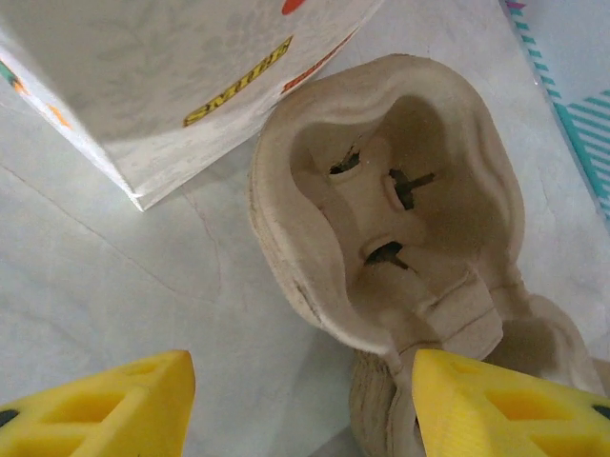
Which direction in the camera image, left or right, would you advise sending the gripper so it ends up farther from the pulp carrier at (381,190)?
left
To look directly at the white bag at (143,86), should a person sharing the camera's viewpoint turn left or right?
left
